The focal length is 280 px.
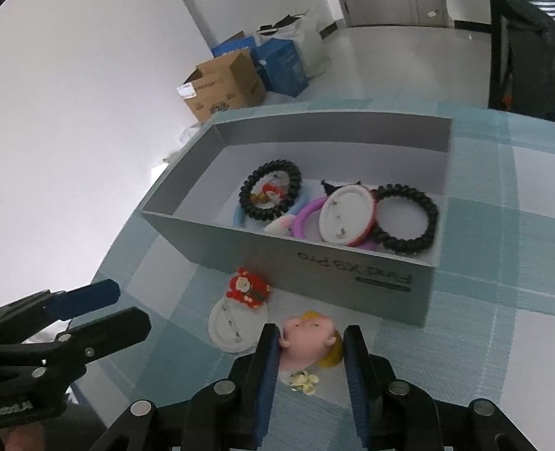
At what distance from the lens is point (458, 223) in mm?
150

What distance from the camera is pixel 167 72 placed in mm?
973

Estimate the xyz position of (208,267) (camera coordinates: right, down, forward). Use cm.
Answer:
(-5.3, 3.1, 20.8)

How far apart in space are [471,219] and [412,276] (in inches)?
3.84

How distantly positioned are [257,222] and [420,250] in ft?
0.385

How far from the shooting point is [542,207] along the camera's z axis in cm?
12.8

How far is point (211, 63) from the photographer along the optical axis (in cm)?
101.6

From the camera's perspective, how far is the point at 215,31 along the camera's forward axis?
1110mm

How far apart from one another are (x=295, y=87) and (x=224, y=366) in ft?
4.303

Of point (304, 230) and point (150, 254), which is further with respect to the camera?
point (150, 254)

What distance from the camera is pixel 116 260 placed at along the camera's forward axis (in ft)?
0.880

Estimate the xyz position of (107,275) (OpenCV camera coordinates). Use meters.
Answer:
(-0.184, 0.047, 0.261)

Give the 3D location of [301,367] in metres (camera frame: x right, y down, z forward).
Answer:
(0.009, 0.062, 0.113)

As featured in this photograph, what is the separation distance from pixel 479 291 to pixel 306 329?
97mm

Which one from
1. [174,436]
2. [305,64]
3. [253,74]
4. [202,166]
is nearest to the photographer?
[174,436]

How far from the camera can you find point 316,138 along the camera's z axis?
7.30 inches

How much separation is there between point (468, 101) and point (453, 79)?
0.228 m

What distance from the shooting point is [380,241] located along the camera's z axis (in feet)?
0.500

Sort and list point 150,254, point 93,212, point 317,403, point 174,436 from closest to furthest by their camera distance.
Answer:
point 174,436
point 317,403
point 150,254
point 93,212

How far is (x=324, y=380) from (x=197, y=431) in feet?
0.291

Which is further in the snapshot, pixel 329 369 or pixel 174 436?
pixel 329 369

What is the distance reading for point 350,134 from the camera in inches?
6.69

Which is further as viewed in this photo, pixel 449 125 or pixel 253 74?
pixel 253 74
